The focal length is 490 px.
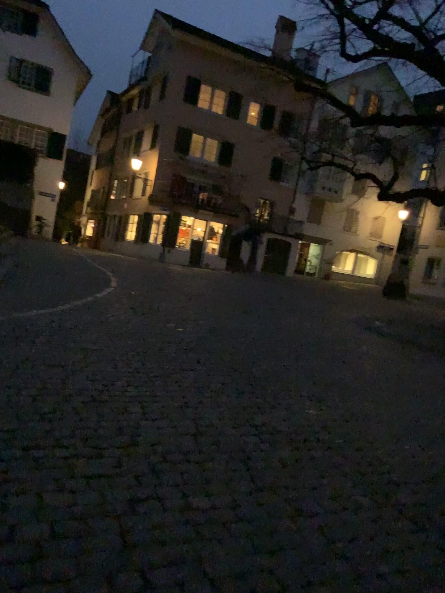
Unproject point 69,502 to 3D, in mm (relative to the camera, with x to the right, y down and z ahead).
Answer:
(-699, 977, 2252)

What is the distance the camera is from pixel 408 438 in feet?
13.5

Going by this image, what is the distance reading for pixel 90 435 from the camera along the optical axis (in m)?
3.02

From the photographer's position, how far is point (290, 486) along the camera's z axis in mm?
2840

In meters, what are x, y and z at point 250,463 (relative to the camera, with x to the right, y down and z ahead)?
(0.18, 1.08, 3.05)

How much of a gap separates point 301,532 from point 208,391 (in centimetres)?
212

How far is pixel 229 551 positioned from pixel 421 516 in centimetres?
126

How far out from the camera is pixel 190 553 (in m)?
2.05

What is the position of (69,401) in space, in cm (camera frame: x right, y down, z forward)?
(-110, 80, 354)

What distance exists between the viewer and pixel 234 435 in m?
3.47

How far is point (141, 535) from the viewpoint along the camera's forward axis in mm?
2127

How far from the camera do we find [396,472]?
3.34 metres

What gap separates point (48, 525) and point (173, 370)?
286 cm

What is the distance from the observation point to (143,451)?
9.63 ft

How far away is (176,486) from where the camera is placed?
259 cm
